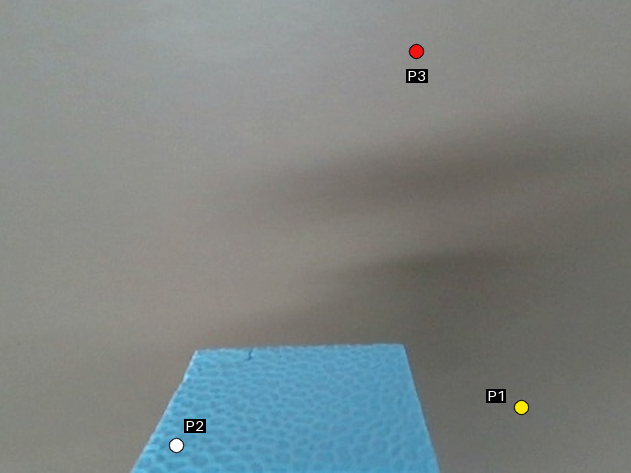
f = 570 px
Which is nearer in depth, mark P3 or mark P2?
mark P2
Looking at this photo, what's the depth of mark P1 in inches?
14.2
